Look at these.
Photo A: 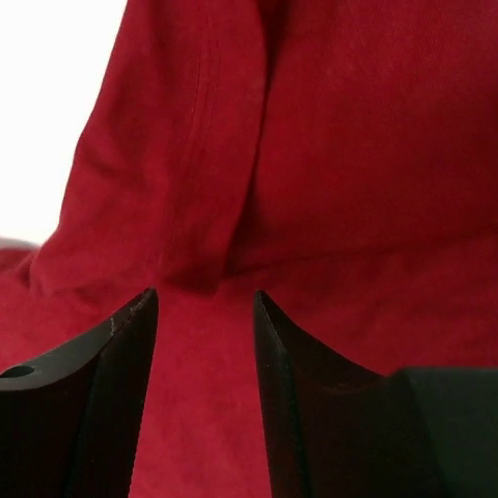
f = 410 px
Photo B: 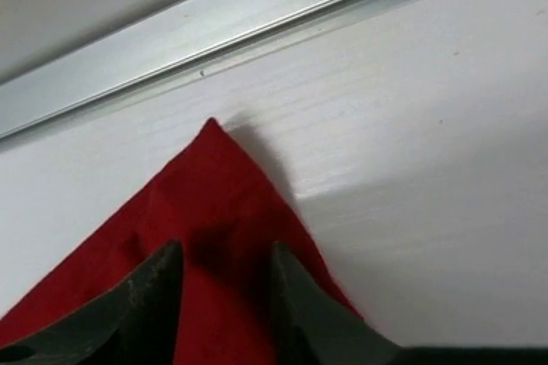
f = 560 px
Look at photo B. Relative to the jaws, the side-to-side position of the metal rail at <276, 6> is 1.4 cm right.
